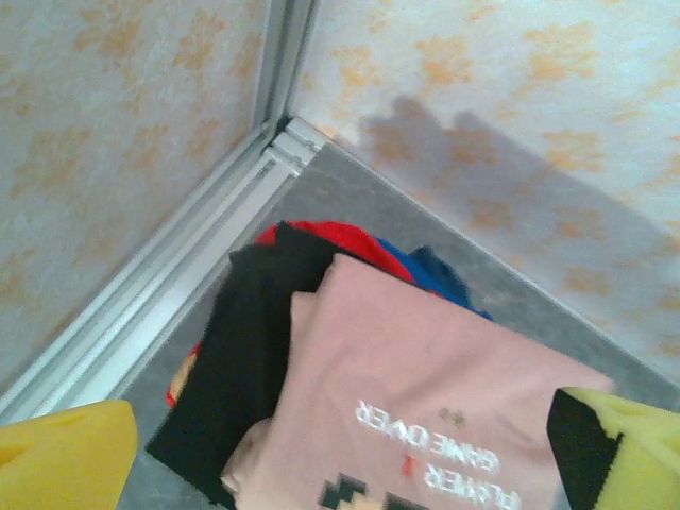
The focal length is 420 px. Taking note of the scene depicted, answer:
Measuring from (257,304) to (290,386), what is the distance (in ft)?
0.234

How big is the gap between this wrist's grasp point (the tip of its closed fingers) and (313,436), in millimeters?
187

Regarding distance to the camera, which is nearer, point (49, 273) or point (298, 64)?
point (49, 273)

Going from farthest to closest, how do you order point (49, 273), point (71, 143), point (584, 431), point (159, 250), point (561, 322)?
point (561, 322), point (159, 250), point (49, 273), point (71, 143), point (584, 431)

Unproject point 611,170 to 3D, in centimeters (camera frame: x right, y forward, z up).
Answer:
(25.0, 37.4, 7.7)

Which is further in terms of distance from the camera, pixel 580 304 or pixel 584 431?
pixel 580 304

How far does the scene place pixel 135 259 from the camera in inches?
16.84

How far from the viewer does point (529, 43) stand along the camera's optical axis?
329 mm

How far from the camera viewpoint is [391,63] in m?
0.406

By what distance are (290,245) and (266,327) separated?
65 millimetres

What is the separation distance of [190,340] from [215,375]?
0.106 metres

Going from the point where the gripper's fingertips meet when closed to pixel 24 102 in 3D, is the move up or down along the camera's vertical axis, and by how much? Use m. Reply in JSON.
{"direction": "up", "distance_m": 0.112}

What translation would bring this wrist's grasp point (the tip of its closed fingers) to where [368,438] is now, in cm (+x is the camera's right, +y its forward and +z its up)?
(2.1, 17.9, -8.5)

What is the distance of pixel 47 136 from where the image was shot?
23.5 cm

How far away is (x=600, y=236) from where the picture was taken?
435mm

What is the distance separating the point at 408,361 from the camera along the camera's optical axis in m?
0.292

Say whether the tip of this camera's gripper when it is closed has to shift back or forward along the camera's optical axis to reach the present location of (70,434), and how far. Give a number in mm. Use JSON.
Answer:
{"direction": "back", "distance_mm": 18}

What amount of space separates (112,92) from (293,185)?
23.7cm

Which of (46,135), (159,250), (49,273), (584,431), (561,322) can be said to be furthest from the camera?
(561,322)

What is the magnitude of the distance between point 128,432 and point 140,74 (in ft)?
0.843

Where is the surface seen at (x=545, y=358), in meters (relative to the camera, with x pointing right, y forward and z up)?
(0.155, 0.306, -0.076)

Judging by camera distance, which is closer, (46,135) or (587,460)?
(587,460)

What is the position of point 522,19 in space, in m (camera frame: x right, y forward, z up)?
(0.144, 0.318, 0.182)

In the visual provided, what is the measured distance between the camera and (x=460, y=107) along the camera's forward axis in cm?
40.4

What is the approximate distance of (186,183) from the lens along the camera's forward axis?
1.483ft

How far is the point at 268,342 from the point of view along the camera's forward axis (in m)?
0.304

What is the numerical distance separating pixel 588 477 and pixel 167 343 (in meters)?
0.364
